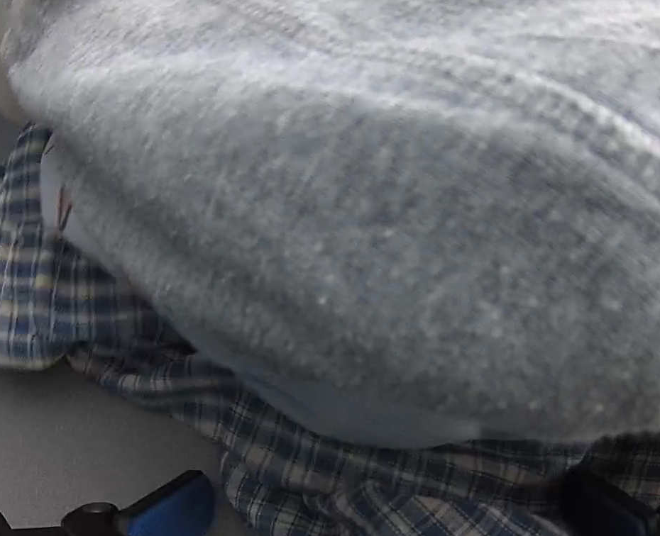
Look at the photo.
**Question:** Check which of the spot at pixel (260, 482) and the spot at pixel (128, 412) is farther from the camera.
A: the spot at pixel (128, 412)
B: the spot at pixel (260, 482)
**Answer:** A

**Question:** Which would the camera see as farther away: the spot at pixel (635, 519) or the spot at pixel (16, 169)?
A: the spot at pixel (635, 519)
B: the spot at pixel (16, 169)
**Answer:** B

**Question:** Which has more distance from the camera: the spot at pixel (336, 495) or the spot at pixel (182, 396)?
A: the spot at pixel (182, 396)
B: the spot at pixel (336, 495)
**Answer:** A

**Question:** Say how far the spot at pixel (182, 396) is from the spot at pixel (635, 519).
A: 39 millimetres
B: 72 millimetres
C: 133 millimetres
D: 245 millimetres
**Answer:** C

**Question:** How far are the spot at pixel (336, 495) and the spot at pixel (260, 482) from each other?
A: 5 millimetres
B: 15 millimetres
C: 26 millimetres
D: 9 millimetres
**Answer:** C

**Question:** What depth would a depth sensor at the camera report for the spot at pixel (276, 515)?
A: 79 millimetres
B: 139 millimetres
C: 25 millimetres
D: 45 millimetres
**Answer:** B

